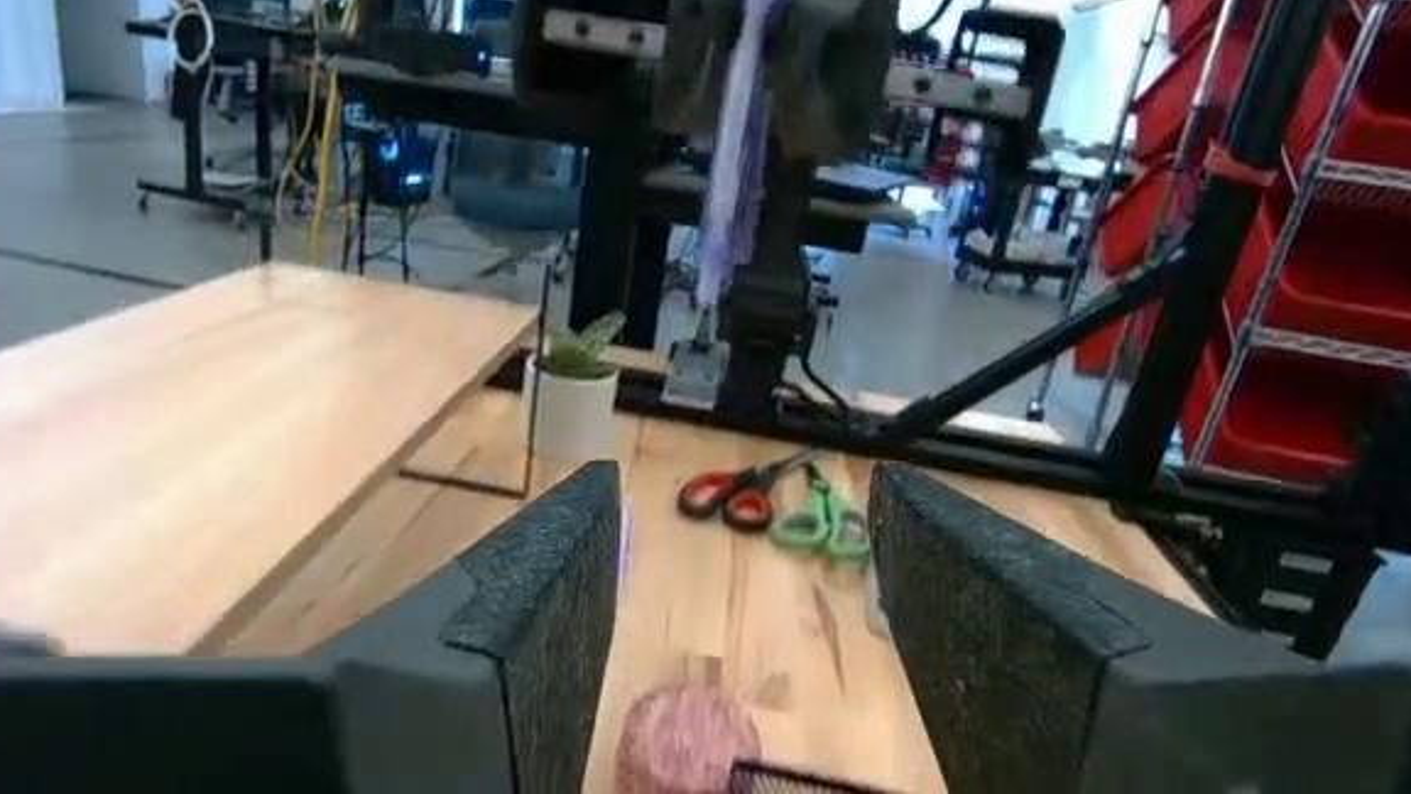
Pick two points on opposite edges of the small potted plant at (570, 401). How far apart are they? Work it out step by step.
Physical size ≈ 10.4 cm
Edges: (567, 460), (575, 333)
Size in pixels = √((575 − 567)² + (460 − 333)²) = 127 px
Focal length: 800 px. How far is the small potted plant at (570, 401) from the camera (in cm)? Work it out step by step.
Depth = focal length × physical size ÷ size in pixels = 800 × 10.4 ÷ 127 = 65.5 cm
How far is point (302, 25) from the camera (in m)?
3.508
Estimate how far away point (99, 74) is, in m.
4.646
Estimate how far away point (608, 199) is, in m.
1.034
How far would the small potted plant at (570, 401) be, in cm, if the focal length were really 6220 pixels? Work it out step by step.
Depth = focal length × physical size ÷ size in pixels = 6220 × 10.4 ÷ 127 = 509.4 cm
